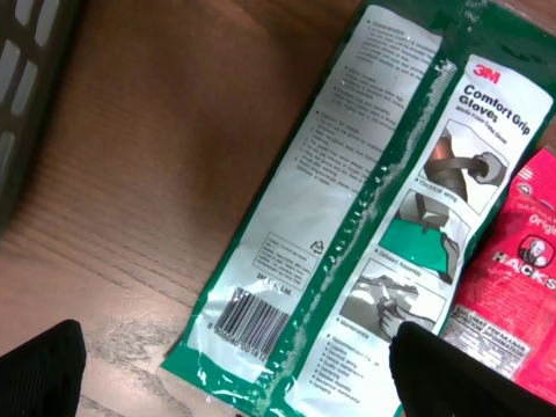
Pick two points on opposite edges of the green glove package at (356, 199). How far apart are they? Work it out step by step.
True span ≈ 12.6 cm
Opposite edges: (279, 158), (466, 258)
Span in the image = sqrt((466 - 279)^2 + (258 - 158)^2) = 212 px
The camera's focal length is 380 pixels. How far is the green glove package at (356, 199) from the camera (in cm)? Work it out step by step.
Depth = focal length * true span / span in the image = 380 * 12.6 / 212 = 22.6 cm
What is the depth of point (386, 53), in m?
0.226
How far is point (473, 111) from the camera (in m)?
0.220
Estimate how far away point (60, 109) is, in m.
0.230
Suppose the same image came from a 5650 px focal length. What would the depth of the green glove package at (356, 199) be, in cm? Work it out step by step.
Depth = focal length * true span / span in the image = 5650 * 12.6 / 212 = 335.8 cm
